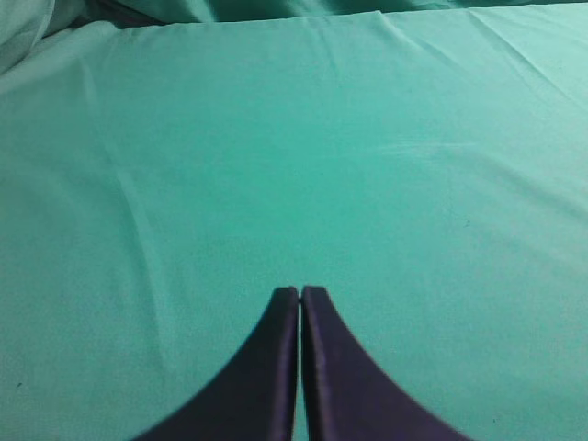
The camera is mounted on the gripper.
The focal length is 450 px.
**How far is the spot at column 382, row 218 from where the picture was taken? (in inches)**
Roughly 13.0 inches.

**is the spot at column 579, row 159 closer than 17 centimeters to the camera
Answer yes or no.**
No.

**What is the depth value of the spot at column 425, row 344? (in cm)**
Roughly 25.8 centimeters.

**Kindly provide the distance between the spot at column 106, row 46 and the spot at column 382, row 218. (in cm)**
Roughly 40.8 centimeters.

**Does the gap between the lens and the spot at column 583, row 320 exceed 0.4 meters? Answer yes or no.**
No.

